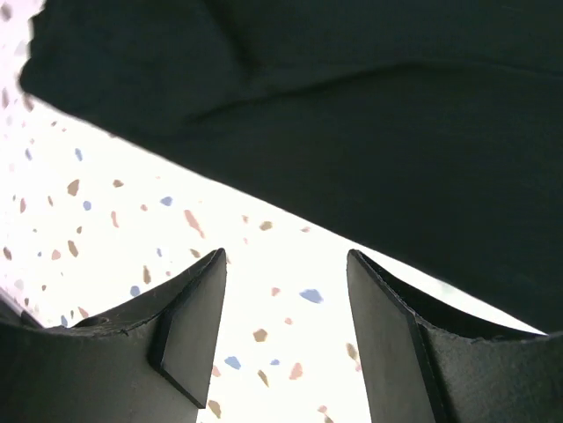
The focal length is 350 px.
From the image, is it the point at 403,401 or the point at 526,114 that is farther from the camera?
the point at 526,114

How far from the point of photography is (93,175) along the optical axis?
1.102 ft

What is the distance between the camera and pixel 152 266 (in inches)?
12.58

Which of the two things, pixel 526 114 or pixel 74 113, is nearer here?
pixel 526 114

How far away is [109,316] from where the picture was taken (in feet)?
0.254

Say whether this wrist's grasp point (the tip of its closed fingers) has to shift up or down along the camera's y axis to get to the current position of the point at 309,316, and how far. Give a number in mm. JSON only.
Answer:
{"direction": "down", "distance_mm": 56}

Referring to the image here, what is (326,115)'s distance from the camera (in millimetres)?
223

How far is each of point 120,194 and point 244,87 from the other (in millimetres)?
166

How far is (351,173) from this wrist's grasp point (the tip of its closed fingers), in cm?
9.5

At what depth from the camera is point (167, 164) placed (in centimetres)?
29.2

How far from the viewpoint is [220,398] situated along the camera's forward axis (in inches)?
12.19

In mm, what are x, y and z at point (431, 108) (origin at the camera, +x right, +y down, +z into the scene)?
(82, -62, 197)

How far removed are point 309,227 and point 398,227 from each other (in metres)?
0.061

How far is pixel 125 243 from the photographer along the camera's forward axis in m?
0.331

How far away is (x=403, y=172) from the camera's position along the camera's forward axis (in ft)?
0.684

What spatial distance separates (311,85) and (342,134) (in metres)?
0.038

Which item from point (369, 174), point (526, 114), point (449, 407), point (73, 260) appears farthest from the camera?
point (73, 260)

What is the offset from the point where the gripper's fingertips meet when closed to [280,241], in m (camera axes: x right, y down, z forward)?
(-0.005, 0.000, 0.107)

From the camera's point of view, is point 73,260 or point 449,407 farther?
point 73,260

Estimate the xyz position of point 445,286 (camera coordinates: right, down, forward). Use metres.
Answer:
(0.096, 0.043, 0.211)

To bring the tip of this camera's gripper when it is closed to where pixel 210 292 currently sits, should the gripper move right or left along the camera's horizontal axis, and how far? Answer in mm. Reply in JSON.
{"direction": "left", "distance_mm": 26}

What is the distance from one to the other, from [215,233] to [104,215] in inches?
5.33

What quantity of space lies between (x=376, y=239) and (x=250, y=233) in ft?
0.315

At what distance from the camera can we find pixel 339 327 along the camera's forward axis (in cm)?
24.7

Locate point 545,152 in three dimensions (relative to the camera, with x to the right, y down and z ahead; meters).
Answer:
(0.134, -0.033, 0.178)

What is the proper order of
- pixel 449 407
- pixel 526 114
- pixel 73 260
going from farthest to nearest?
pixel 73 260, pixel 526 114, pixel 449 407
